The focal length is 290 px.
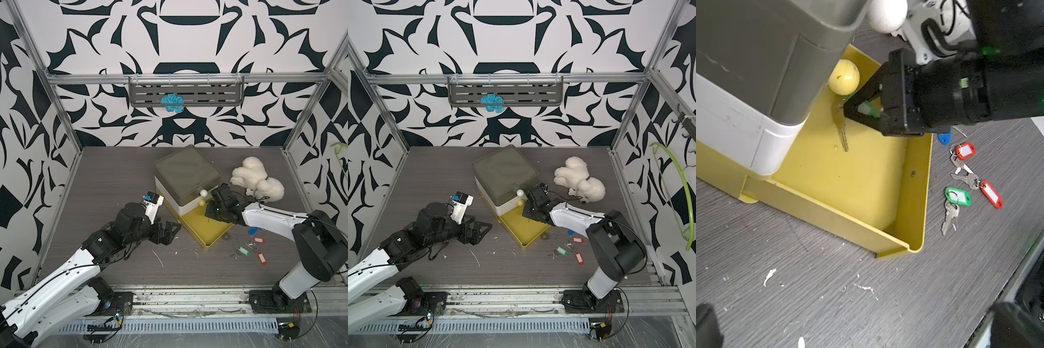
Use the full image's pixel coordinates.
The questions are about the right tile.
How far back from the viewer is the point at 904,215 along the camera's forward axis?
342 mm

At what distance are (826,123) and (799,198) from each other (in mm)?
135

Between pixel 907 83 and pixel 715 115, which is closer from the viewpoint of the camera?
pixel 715 115

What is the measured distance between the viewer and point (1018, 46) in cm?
18.4

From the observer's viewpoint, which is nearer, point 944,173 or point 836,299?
point 836,299

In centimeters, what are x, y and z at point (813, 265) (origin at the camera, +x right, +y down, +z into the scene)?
(-5.7, 8.4, 28.8)

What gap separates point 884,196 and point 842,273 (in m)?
0.104

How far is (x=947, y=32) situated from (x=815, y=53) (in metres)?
0.182

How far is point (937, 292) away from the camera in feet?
1.158

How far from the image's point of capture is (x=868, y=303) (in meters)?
0.305

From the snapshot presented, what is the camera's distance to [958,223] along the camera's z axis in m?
0.412

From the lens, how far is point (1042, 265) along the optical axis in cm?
45.4

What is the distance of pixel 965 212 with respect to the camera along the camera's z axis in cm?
42.7

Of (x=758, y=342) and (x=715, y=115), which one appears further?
(x=758, y=342)

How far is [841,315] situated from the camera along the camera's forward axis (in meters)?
0.285

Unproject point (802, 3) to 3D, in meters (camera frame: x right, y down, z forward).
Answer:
(-0.025, -0.060, 0.103)

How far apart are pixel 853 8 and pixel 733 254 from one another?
0.221 meters
